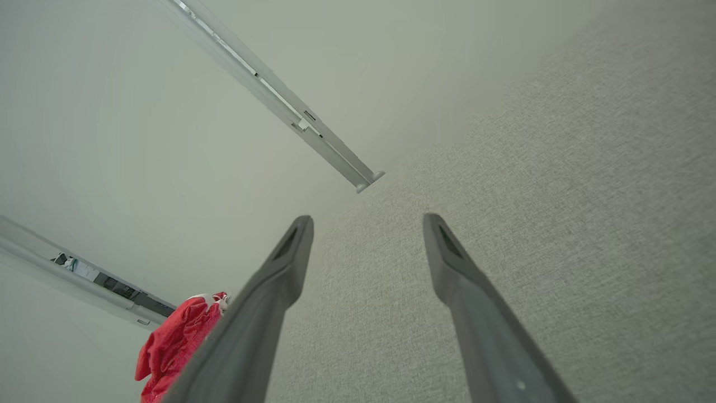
(1) Let me check the distance from the garment @ (x=175, y=341) to the spot at pixel (x=147, y=60).
Solution: 25.4 inches.
(2) Tell me how far it is between the spot at pixel (x=431, y=126) and the spot at pixel (x=177, y=300).
Solution: 47.8 inches.
(3) farther from camera: the garment @ (x=175, y=341) or the spot at pixel (x=147, y=60)?
Solution: The spot at pixel (x=147, y=60).
(4) Which one is more in the foreground, the spot at pixel (x=394, y=215) or the spot at pixel (x=237, y=70)?
Solution: The spot at pixel (x=394, y=215).
(5) Compute the depth of the spot at pixel (x=52, y=154) in camera coordinates.
Solution: 30.5 inches.
(6) Distance of the spot at pixel (x=177, y=300) from the lens?
Solution: 45.4 inches.
